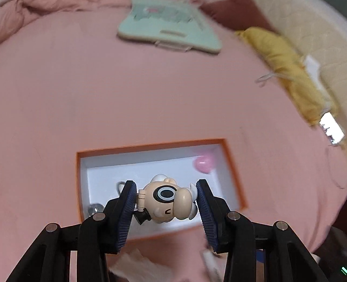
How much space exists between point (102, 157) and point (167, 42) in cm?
45.6

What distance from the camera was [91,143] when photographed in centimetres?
28.9

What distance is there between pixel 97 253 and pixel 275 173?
0.432 m

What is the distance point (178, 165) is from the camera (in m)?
0.314

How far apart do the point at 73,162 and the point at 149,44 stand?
45.0 centimetres

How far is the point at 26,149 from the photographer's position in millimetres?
239

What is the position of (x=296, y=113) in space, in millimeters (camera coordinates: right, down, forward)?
(502, -111, 534)

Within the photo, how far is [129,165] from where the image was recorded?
28.8 cm

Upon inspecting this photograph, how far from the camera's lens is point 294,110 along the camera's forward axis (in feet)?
1.774

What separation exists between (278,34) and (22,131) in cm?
129.4

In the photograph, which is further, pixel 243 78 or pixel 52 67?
pixel 243 78

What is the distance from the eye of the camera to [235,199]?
27.0 centimetres

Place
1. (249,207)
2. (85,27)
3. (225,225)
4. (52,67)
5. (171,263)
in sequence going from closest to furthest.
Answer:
(225,225) < (171,263) < (249,207) < (52,67) < (85,27)

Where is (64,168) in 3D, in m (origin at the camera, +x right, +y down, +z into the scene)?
(-0.196, 0.051, 0.251)

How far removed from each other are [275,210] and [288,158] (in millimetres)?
174

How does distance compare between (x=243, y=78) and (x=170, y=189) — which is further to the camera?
(x=243, y=78)

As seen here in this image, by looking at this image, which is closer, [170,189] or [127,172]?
[170,189]

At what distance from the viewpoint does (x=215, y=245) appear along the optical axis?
0.062 m

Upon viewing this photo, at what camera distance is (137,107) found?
355 mm

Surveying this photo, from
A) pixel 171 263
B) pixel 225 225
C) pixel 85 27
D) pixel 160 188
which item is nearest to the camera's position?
pixel 225 225

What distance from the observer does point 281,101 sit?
535 millimetres

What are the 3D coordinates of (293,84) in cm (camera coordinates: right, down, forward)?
(52.5, -24.3, 55.5)

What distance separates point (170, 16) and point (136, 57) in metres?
0.371
